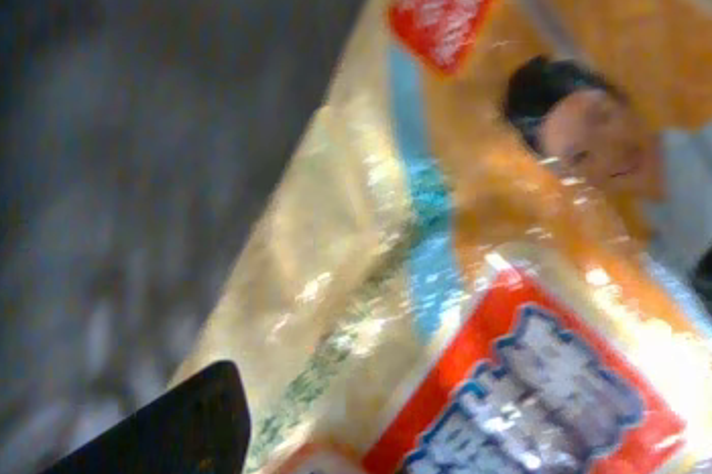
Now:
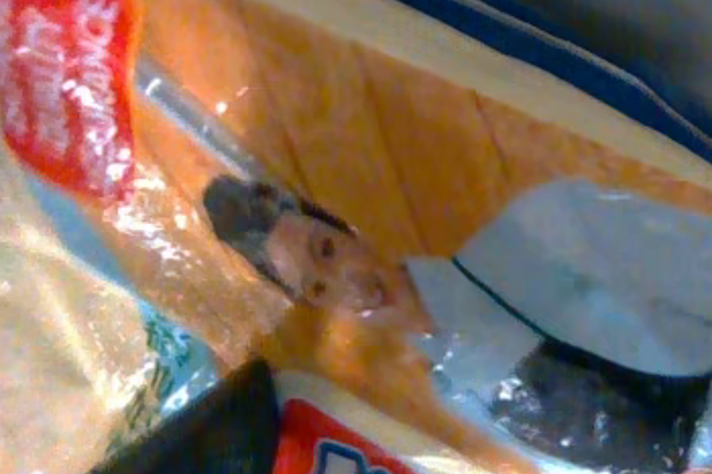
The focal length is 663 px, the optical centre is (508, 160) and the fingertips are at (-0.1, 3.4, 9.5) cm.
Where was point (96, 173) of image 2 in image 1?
[443, 46]
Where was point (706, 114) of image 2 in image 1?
out of view
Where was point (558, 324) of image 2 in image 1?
out of view
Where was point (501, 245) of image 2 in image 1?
out of view
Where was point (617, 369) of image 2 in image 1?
out of view
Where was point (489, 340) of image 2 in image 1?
[711, 198]
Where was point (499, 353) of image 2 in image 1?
out of view
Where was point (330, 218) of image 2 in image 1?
[613, 94]
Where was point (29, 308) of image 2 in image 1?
[339, 170]
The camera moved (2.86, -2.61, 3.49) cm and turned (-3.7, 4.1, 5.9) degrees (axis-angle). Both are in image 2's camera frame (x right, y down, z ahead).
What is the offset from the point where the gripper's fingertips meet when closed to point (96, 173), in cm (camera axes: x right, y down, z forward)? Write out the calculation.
Match in image 1: (443, 46)
Lens distortion: small
With the camera's turn undone = (443, 46) rotated by (3.7, -4.1, -5.9) degrees = (380, 10)
Disparity in x = 380 − 96 = 284 px
Pixels from centre = 380 − 508 = -128 px
Depth = (focal length × move right − pixels from centre × move ahead) ÷ disparity = (663 × 2.86 − (-128) × 3.49) ÷ 284 = (1896.18 − (-446.72)) ÷ 284 = 2342.9 ÷ 284 = 8.2 cm
Right of the camera = (x − centre x) × depth ÷ focal length = (96 − 508) × 8.2 ÷ 663 = -5.1 cm
Down from the camera = (y − centre y) × depth ÷ focal length = (173 − 160) × 8.2 ÷ 663 = 0.2 cm
Offset = (right, down, depth) − fingertips = (-5.1, 0.2, 8.2) − (-0.1, 3.4, 9.5) = (-5.0, -3.2, -1.3) cm
Between the fingers? no
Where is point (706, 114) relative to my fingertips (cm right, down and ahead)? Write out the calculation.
Match in image 1: out of view, so can't triangulate
Depth by eye ≈ 10.2 cm
Right of the camera = (x − centre x) × depth ÷ focal length = (706 − 508) × 10.2 ÷ 663 = 3.0 cm
Down from the camera = (y − centre y) × depth ÷ focal length = (114 − 160) × 10.2 ÷ 663 = -0.7 cm
Offset = (right, down, depth) − fingertips = (3.0, -0.7, 10.2) − (-0.1, 3.4, 9.5) = (3.1, -4.1, 0.7) cm
Between the fingers? no
